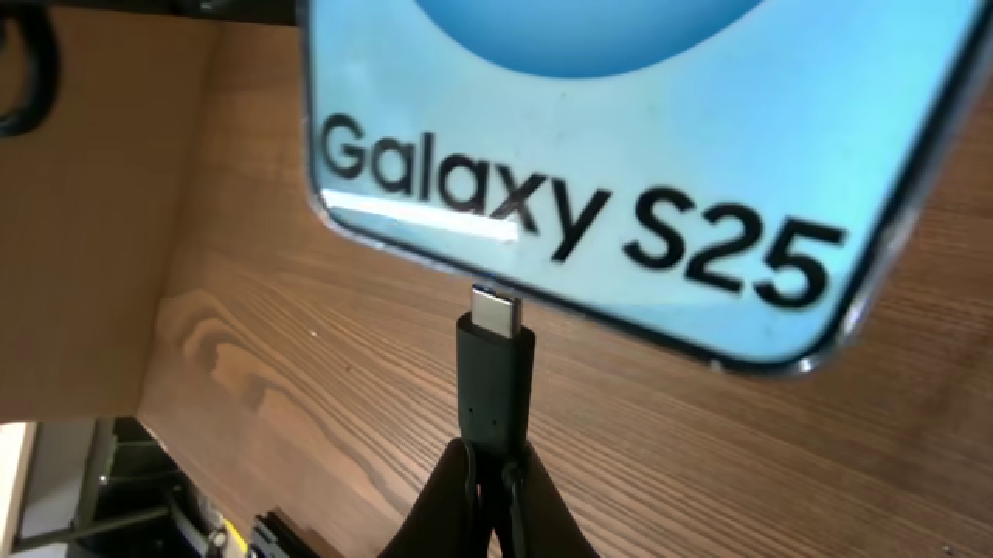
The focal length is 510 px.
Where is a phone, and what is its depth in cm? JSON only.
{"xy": [657, 160], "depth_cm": 5.0}
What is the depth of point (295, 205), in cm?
56.7
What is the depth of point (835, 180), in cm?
4.3
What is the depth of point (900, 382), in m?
0.243
